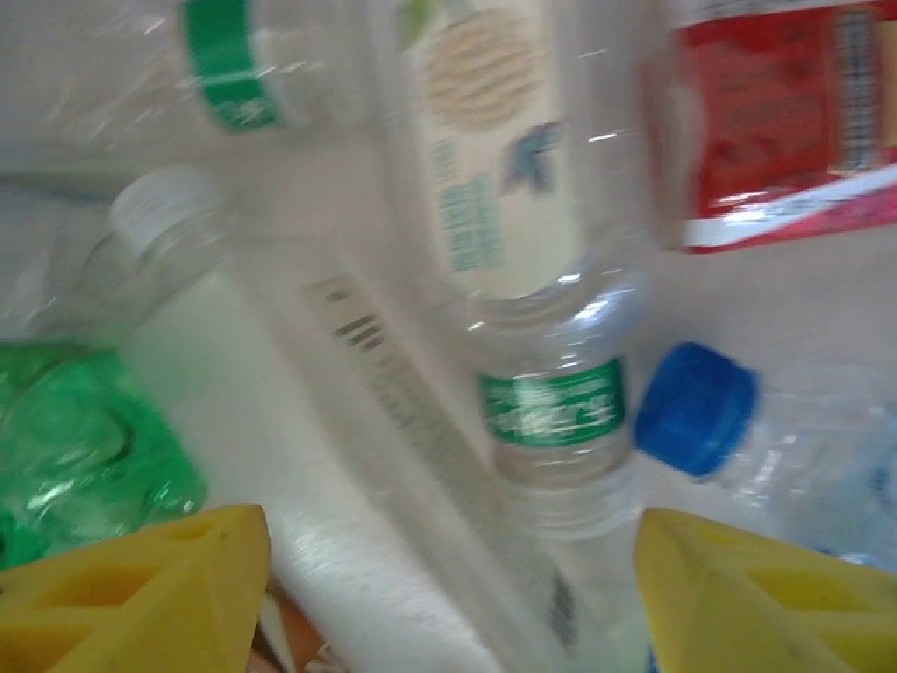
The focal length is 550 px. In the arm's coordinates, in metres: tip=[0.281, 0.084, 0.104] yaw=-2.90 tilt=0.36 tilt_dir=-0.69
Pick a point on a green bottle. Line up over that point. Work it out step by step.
Green bottle: at (94, 468)
Spot straight below the gripper: (496, 431)
Offset right in the picture ≈ -0.118 m
Offset up in the picture ≈ -0.017 m
Picture right, in the arm's axes = (cos(yaw), sin(yaw)) = (cos(-2.90), sin(-2.90)) = (-0.971, -0.239)
Picture up, in the arm's axes = (-sin(yaw), cos(yaw)) = (0.239, -0.971)
Move = offset right × picture right + offset up × picture up = -0.118 × (-0.971, -0.239) + (-0.017) × (0.239, -0.971) = (0.111, 0.045) m
Goal = tip + move = (0.281, 0.084) + (0.111, 0.045) = (0.392, 0.129) m
Distance to move = √(0.111² + 0.045²) = 0.120 m
Lined up before moving (within 0.02 m)? 0.120 ≥ 0.02, so no
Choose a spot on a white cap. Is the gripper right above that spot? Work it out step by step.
White cap: at (173, 195)
Spot straight below the gripper: (496, 431)
Offset right in the picture ≈ -0.093 m
Offset up in the picture ≈ 0.061 m
Picture right, in the arm's axes = (cos(yaw), sin(yaw)) = (cos(-2.90), sin(-2.90)) = (-0.971, -0.239)
Picture up, in the arm's axes = (-sin(yaw), cos(yaw)) = (0.239, -0.971)
Move = offset right × picture right + offset up × picture up = -0.093 × (-0.971, -0.239) + 0.061 × (0.239, -0.971) = (0.105, -0.037) m
Goal = tip + move = (0.281, 0.084) + (0.105, -0.037) = (0.386, 0.047) m
Distance to move = √(0.105² + (-0.037)²) = 0.111 m
Lined up (within 0.02 m)? 0.111 ≥ 0.02, so no
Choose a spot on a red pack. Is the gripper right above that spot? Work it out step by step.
Red pack: at (792, 87)
Spot straight below the gripper: (496, 431)
Offset right in the picture ≈ 0.055 m
Offset up in the picture ≈ 0.077 m
Picture right, in the arm's axes = (cos(yaw), sin(yaw)) = (cos(-2.90), sin(-2.90)) = (-0.971, -0.239)
Picture up, in the arm's axes = (-sin(yaw), cos(yaw)) = (0.239, -0.971)
Move = offset right × picture right + offset up × picture up = 0.055 × (-0.971, -0.239) + 0.077 × (0.239, -0.971) = (-0.035, -0.088) m
Goal = tip + move = (0.281, 0.084) + (-0.035, -0.088) = (0.246, -0.004) m
Distance to move = √((-0.035)² + (-0.088)²) = 0.095 m
Lined up (within 0.02 m)? 0.095 ≥ 0.02, so no
